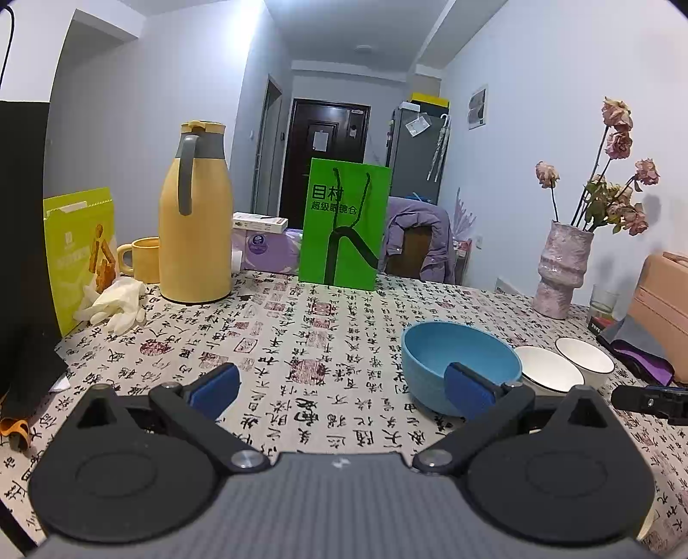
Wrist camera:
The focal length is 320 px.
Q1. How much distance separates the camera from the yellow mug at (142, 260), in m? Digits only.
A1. 0.564

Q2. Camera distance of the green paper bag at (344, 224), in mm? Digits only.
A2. 681

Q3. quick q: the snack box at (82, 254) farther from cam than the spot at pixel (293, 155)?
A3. no

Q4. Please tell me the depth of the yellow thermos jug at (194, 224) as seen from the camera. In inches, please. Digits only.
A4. 19.0

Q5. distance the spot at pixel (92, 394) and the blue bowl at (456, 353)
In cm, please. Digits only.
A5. 41.8

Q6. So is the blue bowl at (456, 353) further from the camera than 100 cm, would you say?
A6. no

